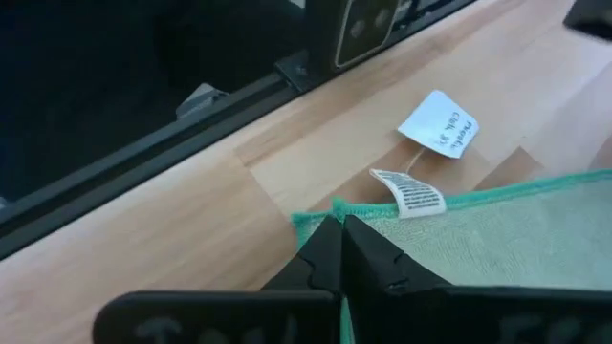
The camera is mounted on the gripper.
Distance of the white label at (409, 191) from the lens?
14.4 centimetres
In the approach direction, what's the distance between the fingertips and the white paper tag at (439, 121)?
7.9 centimetres
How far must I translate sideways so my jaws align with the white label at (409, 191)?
Right by 3.7 centimetres
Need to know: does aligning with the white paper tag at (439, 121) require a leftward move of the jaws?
No
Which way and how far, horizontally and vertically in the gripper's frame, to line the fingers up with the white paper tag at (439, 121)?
Right by 6.4 centimetres, up by 2.1 centimetres
